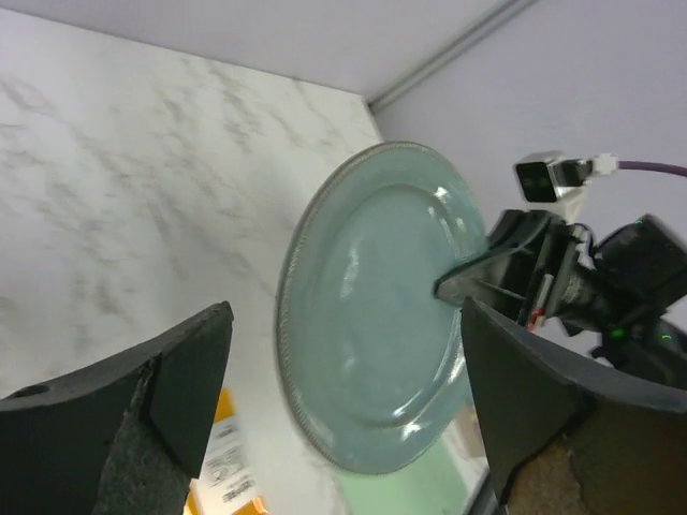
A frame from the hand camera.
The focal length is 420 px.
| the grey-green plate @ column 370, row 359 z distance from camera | 11 in. |
